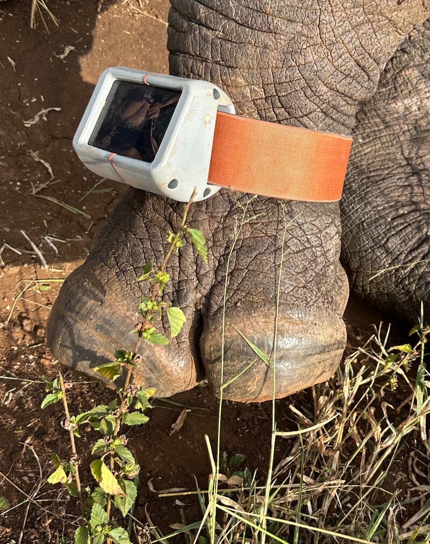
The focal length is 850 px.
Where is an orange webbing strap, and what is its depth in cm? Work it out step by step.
Position in the image: (278, 159)
Endpoints: (212, 148), (345, 171)
Size in pixels = √((345 − 212)² + (171 − 148)²) = 135 px
Real size ≈ 8.2 cm
Depth = focal length × real size ÷ size in pixels = 850 × 8.2 ÷ 135 = 51.6 cm
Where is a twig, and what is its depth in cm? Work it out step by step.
Position in the image: (138, 342)
Endpoints: (108, 543), (195, 190)
Size in pixels = √((195 − 108)² + (543 − 190)²) = 364 px
Real size ≈ 20.3 cm
Depth = focal length × real size ÷ size in pixels = 850 × 20.3 ÷ 364 = 47.4 cm
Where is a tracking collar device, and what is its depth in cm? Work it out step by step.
Position in the image: (201, 141)
Endpoints: (84, 117), (345, 171)
Size in pixels = √((345 − 84)² + (171 − 117)²) = 267 px
Real size ≈ 16.1 cm
Depth = focal length × real size ÷ size in pixels = 850 × 16.1 ÷ 267 = 51.3 cm
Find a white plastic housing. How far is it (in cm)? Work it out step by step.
Position in the image: (174, 144)
Endpoints: (76, 133), (212, 140)
Size in pixels = √((212 − 76)² + (140 − 133)²) = 136 px
Real size ≈ 8.0 cm
Depth = focal length × real size ÷ size in pixels = 850 × 8.0 ÷ 136 = 50.0 cm
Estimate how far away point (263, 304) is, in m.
0.52
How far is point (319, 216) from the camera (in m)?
0.56
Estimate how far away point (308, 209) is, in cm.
56.2
